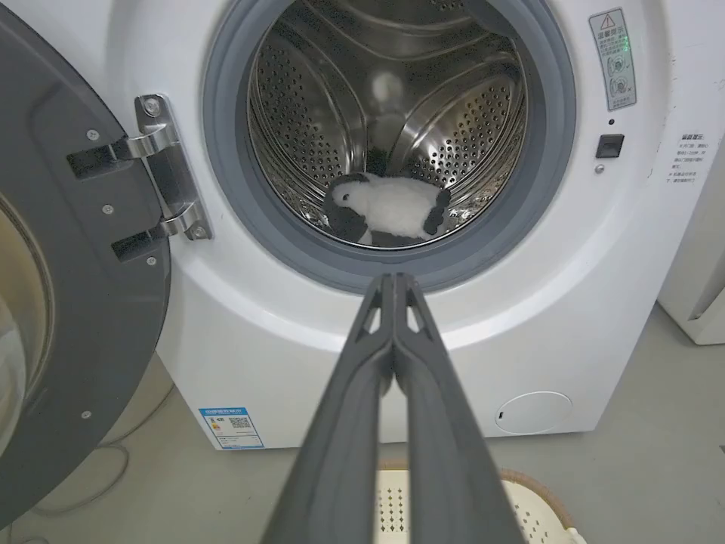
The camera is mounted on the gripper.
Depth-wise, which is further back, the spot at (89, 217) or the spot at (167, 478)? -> the spot at (167, 478)
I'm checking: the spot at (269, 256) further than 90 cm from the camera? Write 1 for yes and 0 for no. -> 0
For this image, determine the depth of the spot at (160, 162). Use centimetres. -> approx. 35.3 cm
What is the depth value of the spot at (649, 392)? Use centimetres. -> approx. 62.7 cm
